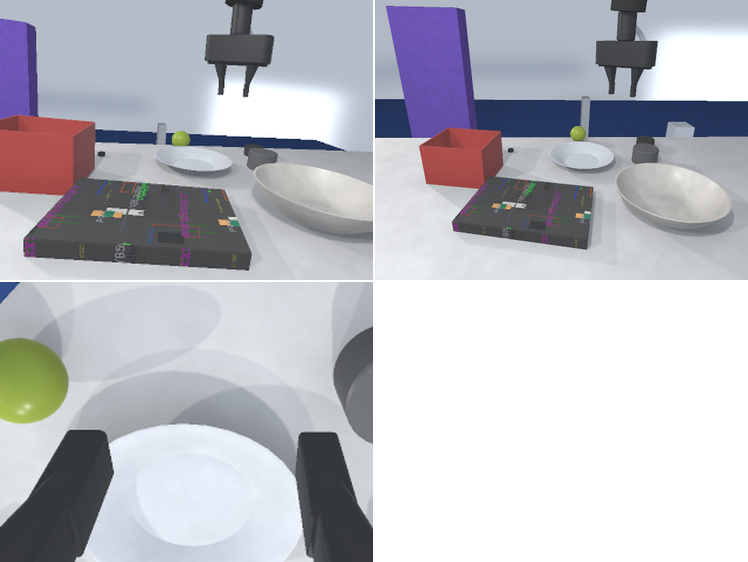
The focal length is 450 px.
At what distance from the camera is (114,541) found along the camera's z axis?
0.313m

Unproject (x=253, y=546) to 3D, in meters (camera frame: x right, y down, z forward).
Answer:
(0.047, 0.087, 0.311)

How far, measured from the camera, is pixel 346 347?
0.234 metres

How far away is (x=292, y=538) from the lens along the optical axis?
0.955 feet

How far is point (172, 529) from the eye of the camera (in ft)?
1.039

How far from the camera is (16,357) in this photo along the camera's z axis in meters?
0.223

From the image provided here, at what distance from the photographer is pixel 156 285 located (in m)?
0.231

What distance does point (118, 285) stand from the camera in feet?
0.763

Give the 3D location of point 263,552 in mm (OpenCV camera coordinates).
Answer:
(53, 90, 307)

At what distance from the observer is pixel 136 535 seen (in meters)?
0.317

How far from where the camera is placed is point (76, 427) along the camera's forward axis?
28.1 centimetres
